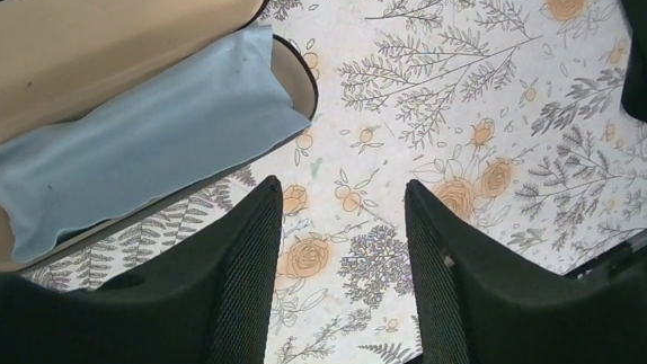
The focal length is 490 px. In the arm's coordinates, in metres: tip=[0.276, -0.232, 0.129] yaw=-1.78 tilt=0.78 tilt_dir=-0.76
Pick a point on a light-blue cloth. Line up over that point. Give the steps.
Light-blue cloth: pixel (81, 170)
Going straight down, the gripper lands at: (269, 133)
Error right in the image ≈ -0.076 m
Error up in the image ≈ -0.015 m
Image right, in the arm's axes = (cos(yaw), sin(yaw)) = (cos(-1.78), sin(-1.78)) = (-0.208, -0.978)
Image up, in the arm's axes = (-sin(yaw), cos(yaw)) = (0.978, -0.208)
Move = error right × image right + error up × image up = -0.076 × (-0.208, -0.978) + (-0.015) × (0.978, -0.208) = (0.001, 0.077) m
Target = tip + move = (0.276, -0.232) + (0.001, 0.077) = (0.277, -0.155) m
Length of the move = √(0.001² + 0.077²) = 0.077 m
Lined up before moving (within 0.02 m)? 0.077 ≥ 0.02, so no
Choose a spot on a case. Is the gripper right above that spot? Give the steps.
Case: pixel (2, 60)
Going straight down, the gripper lands at: (269, 133)
Error right in the image ≈ -0.100 m
Error up in the image ≈ 0.032 m
Image right, in the arm's axes = (cos(yaw), sin(yaw)) = (cos(-1.78), sin(-1.78)) = (-0.208, -0.978)
Image up, in the arm's axes = (-sin(yaw), cos(yaw)) = (0.978, -0.208)
Move = error right × image right + error up × image up = -0.100 × (-0.208, -0.978) + 0.032 × (0.978, -0.208) = (0.052, 0.091) m
Target = tip + move = (0.276, -0.232) + (0.052, 0.091) = (0.328, -0.141) m
Length of the move = √(0.052² + 0.091²) = 0.105 m
Lined up (within 0.02 m)? 0.105 ≥ 0.02, so no
